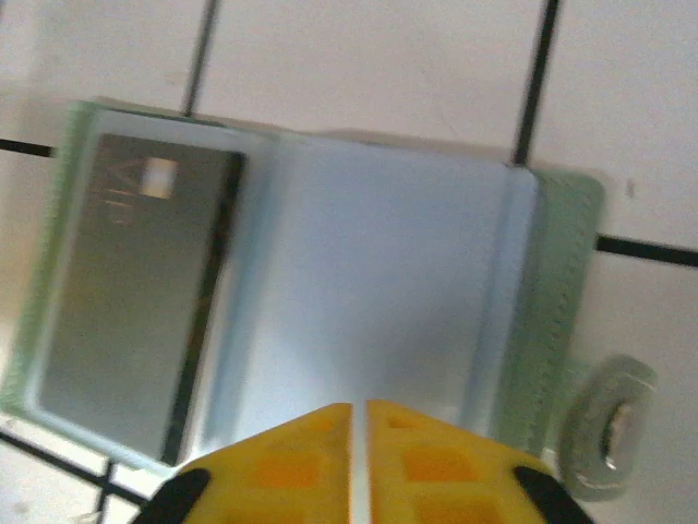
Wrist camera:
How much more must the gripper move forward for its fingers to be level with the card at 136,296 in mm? about 36 mm
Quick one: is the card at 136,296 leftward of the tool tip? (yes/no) yes
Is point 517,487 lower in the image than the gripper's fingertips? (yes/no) yes
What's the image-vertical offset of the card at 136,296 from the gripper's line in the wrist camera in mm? 11 mm up
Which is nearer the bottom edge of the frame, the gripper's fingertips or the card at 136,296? the gripper's fingertips
